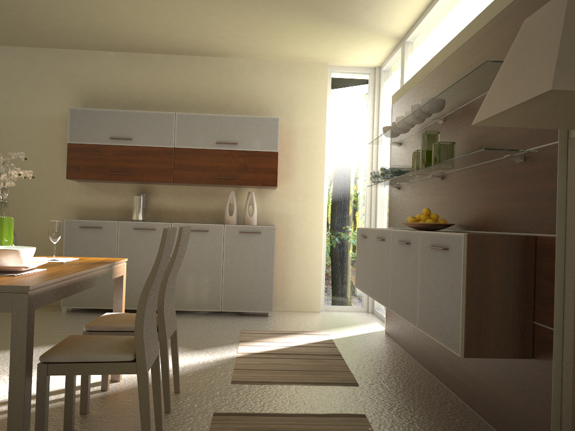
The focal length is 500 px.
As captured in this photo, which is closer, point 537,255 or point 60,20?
point 537,255

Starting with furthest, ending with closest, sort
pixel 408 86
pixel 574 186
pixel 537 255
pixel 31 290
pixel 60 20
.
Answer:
pixel 60 20 > pixel 408 86 > pixel 537 255 > pixel 31 290 > pixel 574 186

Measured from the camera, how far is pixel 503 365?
2562 millimetres

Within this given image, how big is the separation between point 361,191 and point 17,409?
4.76m

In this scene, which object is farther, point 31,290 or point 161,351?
point 161,351

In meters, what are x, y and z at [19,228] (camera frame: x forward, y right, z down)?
(5.74, -3.09, 0.15)

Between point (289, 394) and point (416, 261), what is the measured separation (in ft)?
3.70

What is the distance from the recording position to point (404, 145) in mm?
4456

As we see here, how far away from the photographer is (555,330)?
214 centimetres

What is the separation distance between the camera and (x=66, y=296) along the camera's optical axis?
2.25m

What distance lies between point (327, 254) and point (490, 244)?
3.82 metres

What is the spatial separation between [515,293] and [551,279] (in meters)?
0.18

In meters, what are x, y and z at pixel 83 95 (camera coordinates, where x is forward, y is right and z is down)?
(5.81, -2.38, -1.40)

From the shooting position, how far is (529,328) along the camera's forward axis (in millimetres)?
2296

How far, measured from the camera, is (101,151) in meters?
5.47

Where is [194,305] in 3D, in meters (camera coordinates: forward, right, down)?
(5.51, -1.03, 0.99)

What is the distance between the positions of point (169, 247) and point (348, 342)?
2603 mm

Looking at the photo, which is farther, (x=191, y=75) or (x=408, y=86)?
(x=191, y=75)

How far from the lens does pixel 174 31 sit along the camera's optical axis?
513 cm

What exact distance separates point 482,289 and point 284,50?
4092mm

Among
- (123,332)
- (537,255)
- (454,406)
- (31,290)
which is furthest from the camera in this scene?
(454,406)

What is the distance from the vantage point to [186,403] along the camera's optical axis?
113 inches

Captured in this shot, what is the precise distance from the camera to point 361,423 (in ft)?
8.71
